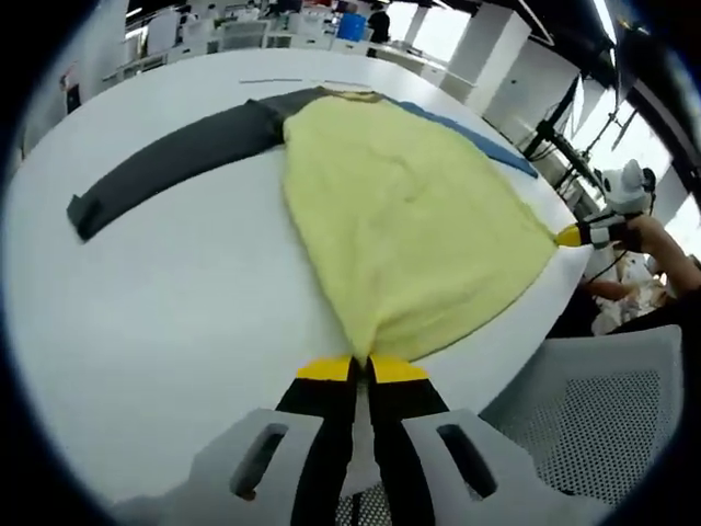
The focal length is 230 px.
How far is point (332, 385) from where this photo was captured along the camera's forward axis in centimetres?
8.0

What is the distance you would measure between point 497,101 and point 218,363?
5.63m

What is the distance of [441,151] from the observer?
0.995 feet

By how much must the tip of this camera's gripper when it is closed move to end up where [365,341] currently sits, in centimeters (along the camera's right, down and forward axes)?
(0.5, -0.3, 0.3)

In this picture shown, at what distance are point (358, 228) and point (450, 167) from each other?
19.5 cm

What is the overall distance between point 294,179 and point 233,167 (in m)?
0.06

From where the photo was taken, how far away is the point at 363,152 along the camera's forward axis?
0.24 m

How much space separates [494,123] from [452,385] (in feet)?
17.90

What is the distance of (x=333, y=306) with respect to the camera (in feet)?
0.46

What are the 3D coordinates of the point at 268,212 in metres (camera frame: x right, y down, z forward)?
(-0.070, -0.035, 0.167)

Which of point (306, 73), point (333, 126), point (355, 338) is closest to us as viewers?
point (355, 338)

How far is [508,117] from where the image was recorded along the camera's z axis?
11.212 feet

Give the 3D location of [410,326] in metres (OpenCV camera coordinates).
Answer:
(0.033, 0.045, 0.147)

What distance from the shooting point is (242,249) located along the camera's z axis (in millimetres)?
145

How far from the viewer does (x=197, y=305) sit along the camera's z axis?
0.12 meters

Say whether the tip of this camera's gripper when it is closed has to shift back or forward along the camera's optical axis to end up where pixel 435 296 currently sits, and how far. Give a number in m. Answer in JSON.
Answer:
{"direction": "forward", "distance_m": 0.036}

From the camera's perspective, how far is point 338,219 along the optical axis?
17.7 centimetres

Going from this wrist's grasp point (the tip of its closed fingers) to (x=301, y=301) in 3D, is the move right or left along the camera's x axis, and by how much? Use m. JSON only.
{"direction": "left", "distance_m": 0.033}

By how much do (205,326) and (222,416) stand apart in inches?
2.14

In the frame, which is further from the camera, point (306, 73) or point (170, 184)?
point (306, 73)

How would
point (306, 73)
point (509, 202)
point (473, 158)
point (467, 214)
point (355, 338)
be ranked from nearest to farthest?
point (355, 338) → point (467, 214) → point (509, 202) → point (473, 158) → point (306, 73)

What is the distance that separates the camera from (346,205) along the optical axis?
187 millimetres

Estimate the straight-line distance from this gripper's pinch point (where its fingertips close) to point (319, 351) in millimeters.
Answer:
21

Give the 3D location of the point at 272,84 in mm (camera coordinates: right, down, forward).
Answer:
(-164, -322, 322)

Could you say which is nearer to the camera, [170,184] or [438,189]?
[170,184]

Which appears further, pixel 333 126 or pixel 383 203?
pixel 333 126

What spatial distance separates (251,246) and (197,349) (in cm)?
7.8
